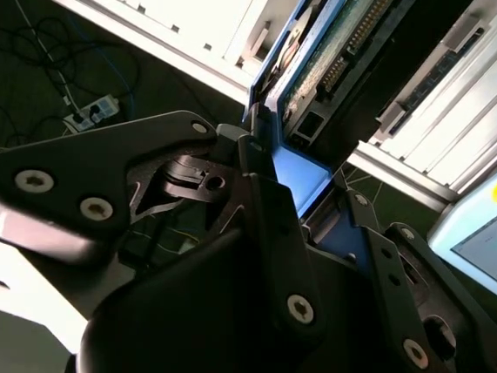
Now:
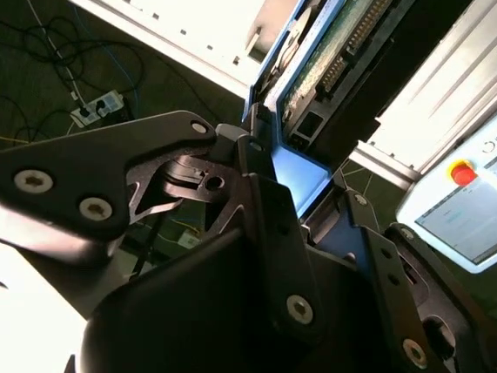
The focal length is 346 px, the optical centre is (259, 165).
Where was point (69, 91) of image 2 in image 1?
[61, 95]
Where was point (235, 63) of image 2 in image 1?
[239, 65]
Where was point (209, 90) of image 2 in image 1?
[209, 93]
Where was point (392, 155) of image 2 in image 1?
[424, 172]
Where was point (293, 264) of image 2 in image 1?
on the gripper
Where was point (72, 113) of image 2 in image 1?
[65, 119]
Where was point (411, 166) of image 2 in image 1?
[446, 185]
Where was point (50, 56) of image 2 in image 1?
[40, 59]
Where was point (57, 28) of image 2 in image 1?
[48, 29]
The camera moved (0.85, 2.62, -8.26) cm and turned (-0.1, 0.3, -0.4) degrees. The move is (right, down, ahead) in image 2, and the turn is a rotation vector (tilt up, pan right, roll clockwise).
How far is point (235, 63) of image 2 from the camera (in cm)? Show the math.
In image 1: (239, 65)
Lens distortion: small
Corrected for the turn = (239, 65) rotated by (0.1, -0.3, 0.4) degrees = (238, 64)
Disparity in x = 238 - 235 = 3 px, too small to triangulate
Estimated depth ≈ 47.9 cm
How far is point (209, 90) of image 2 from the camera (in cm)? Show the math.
In image 1: (209, 93)
Lens distortion: small
Corrected for the turn = (209, 93) rotated by (0.1, -0.3, 0.4) degrees = (208, 92)
Disparity in y = 92 - 90 = 2 px, too small to triangulate
Estimated depth ≈ 137.5 cm
